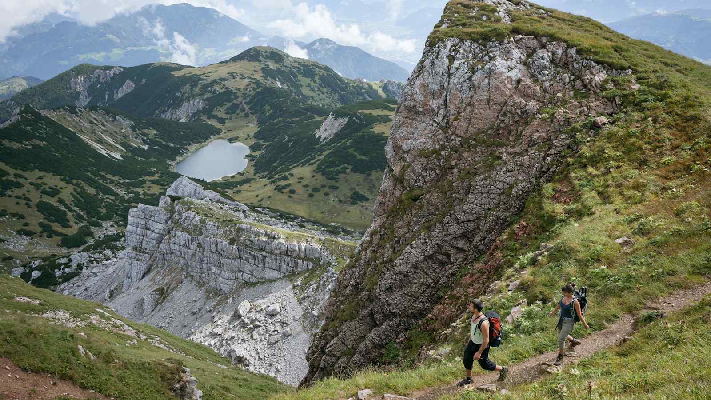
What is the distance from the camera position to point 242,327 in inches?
2108

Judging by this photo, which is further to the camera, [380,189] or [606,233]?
[380,189]

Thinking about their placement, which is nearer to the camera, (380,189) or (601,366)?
(601,366)

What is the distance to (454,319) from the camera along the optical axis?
56.0 feet

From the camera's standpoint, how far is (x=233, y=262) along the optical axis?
65188 mm

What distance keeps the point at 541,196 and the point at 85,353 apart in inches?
1287

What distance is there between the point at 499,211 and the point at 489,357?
11273mm

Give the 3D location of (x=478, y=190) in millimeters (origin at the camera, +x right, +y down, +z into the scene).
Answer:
(7820, -634, 22500)

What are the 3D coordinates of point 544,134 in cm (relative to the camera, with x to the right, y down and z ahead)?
(1223, -425, 2300)

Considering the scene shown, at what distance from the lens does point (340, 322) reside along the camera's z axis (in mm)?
25656

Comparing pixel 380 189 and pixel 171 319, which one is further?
pixel 171 319

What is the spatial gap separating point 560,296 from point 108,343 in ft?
124

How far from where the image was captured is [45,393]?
21422mm

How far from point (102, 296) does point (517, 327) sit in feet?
300

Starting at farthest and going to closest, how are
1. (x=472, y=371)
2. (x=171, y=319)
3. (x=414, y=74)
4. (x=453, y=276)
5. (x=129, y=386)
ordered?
(x=171, y=319)
(x=414, y=74)
(x=129, y=386)
(x=453, y=276)
(x=472, y=371)

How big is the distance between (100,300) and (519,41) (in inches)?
3592

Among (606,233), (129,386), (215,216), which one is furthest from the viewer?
(215,216)

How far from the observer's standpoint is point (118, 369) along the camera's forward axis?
88.7 feet

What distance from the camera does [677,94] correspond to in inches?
846

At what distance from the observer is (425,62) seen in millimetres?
32094

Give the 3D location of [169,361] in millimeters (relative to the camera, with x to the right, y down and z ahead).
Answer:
(-16502, 14299, 31406)

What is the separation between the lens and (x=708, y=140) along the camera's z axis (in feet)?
58.1

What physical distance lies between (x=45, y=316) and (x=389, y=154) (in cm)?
3798
